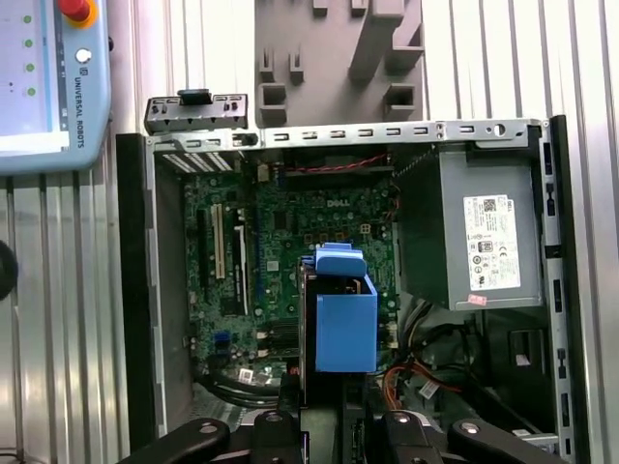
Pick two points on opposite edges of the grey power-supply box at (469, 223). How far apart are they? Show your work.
Physical span ≈ 13.3 cm
Edge pixels: (465, 147), (474, 308)
Span in the image = sqrt((474 - 465)^2 + (308 - 147)^2) = 161 px
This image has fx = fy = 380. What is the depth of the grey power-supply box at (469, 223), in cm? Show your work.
Distance = focal length * physical span / span in the image = 380 * 13.3 / 161 = 31.4 cm
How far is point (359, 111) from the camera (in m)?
0.47
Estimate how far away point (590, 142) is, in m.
0.48
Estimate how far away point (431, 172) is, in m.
0.34
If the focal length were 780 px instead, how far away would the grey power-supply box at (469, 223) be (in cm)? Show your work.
Distance = focal length * physical span / span in the image = 780 * 13.3 / 161 = 64.4 cm
